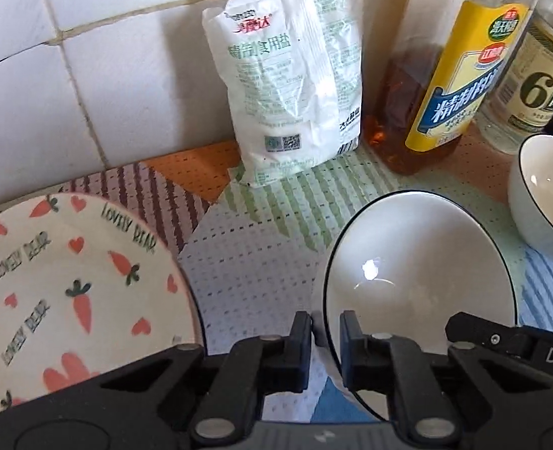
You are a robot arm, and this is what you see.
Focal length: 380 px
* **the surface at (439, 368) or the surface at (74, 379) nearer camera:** surface at (439, 368)
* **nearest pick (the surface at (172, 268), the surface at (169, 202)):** surface at (172, 268)
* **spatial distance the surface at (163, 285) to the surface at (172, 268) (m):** 0.012
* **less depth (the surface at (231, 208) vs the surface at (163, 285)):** surface at (163, 285)
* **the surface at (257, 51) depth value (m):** 0.187
